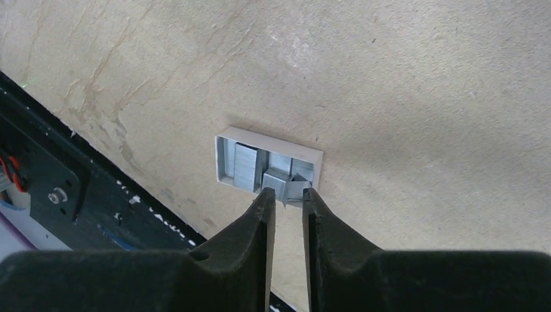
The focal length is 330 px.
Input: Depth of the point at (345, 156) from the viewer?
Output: It's about 15.9 centimetres away.
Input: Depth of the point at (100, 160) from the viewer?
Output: It's about 24.5 centimetres away.
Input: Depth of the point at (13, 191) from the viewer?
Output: It's about 31.4 centimetres away.
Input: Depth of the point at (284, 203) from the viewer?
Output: It's about 17.3 centimetres away.
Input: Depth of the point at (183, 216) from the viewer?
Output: It's about 23.6 centimetres away.
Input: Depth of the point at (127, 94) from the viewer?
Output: It's about 20.1 centimetres away.
